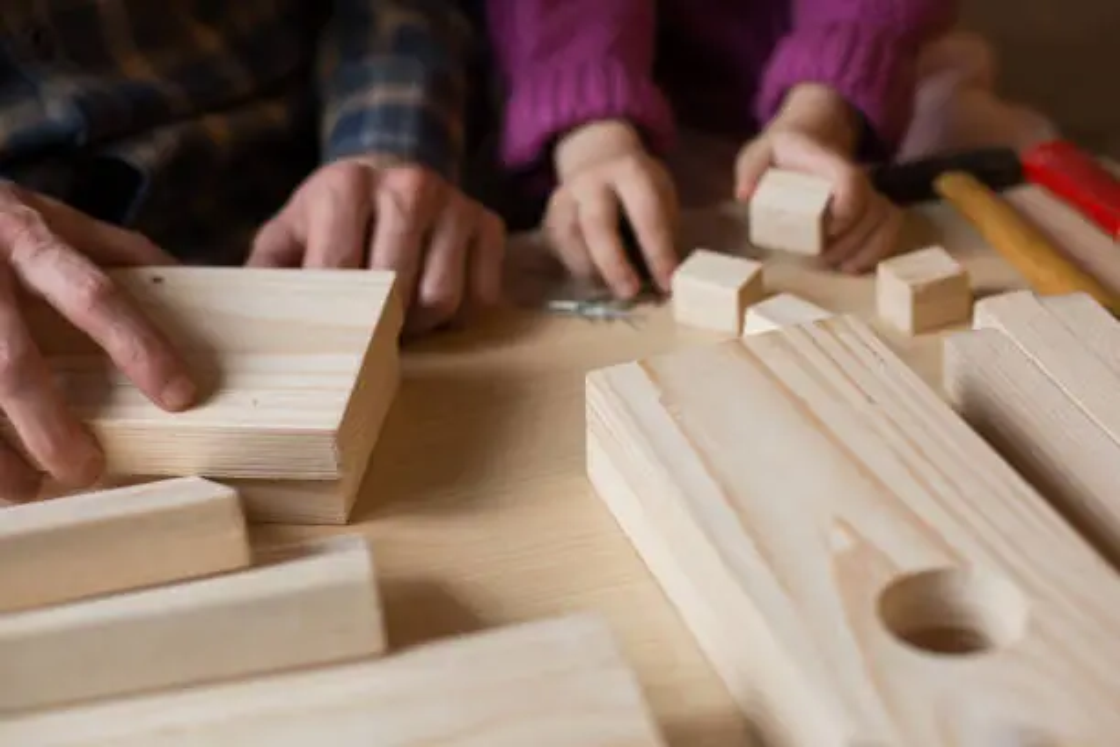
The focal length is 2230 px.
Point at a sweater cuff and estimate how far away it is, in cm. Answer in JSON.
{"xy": [579, 108], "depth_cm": 108.7}
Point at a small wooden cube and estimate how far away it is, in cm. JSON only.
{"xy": [923, 292], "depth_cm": 94.0}
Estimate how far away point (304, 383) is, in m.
0.852
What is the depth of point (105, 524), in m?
0.794
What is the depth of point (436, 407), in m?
0.924
